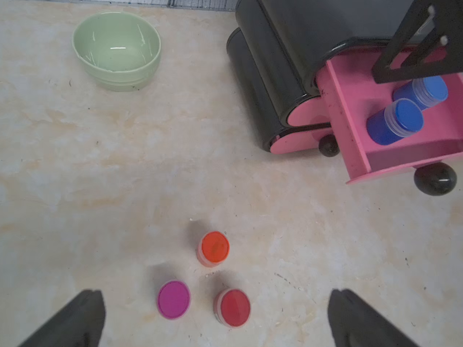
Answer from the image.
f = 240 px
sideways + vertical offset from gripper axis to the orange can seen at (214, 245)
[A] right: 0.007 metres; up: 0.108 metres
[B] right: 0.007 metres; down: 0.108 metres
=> [B] right: 0.007 metres; down: 0.108 metres
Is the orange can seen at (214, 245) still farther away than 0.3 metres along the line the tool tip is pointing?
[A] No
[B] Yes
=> [A] No
